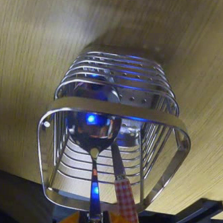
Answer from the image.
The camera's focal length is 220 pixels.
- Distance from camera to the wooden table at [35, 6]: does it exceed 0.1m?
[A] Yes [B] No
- [A] Yes
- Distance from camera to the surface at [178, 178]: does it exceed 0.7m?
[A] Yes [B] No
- [B] No
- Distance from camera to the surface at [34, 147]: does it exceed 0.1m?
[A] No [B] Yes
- [B] Yes
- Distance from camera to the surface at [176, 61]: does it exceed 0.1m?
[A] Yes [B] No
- [A] Yes
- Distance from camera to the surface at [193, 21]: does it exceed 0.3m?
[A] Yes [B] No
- [B] No
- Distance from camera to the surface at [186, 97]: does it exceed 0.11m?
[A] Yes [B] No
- [A] Yes
